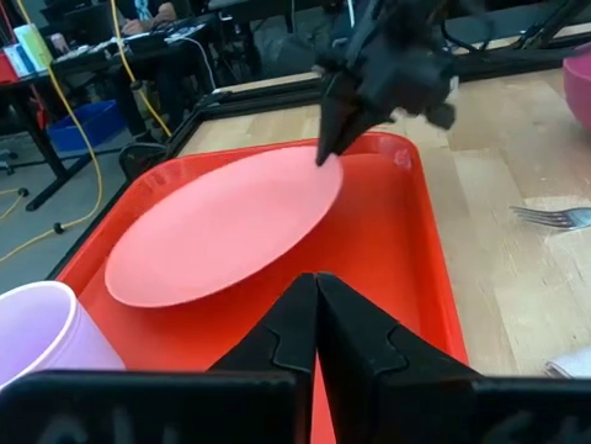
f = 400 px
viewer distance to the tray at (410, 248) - 35.2 centimeters
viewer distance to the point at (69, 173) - 265.0 centimeters
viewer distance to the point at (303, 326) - 7.5 centimeters
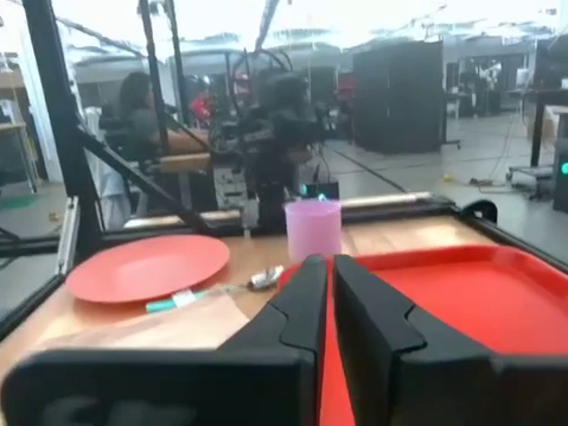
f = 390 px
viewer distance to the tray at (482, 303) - 45.8 centimeters
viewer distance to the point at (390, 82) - 503.2 centimeters
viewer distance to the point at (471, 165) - 485.7 centimeters
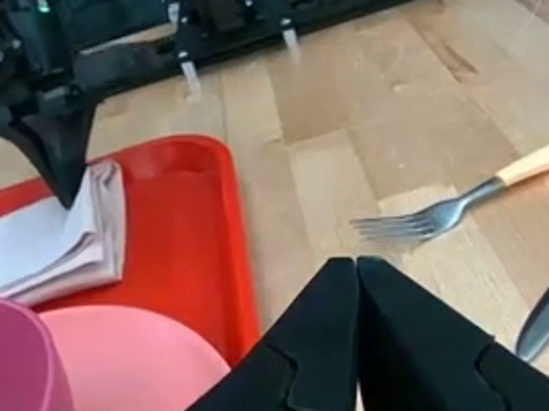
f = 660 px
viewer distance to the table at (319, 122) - 51.0 centimeters
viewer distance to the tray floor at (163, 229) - 44.8 centimeters
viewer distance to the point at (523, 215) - 36.4 centimeters
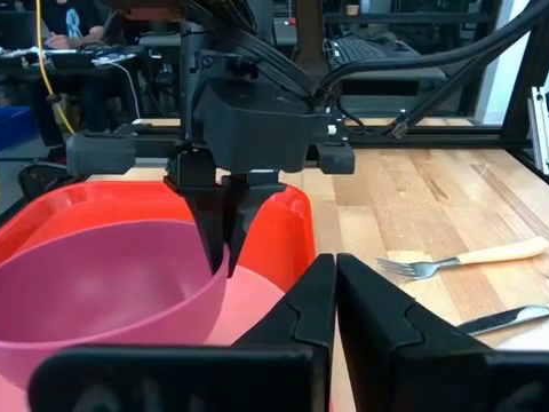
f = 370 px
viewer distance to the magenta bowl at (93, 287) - 27.9 centimeters
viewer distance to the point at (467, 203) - 49.8 centimeters
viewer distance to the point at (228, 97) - 18.4 centimeters
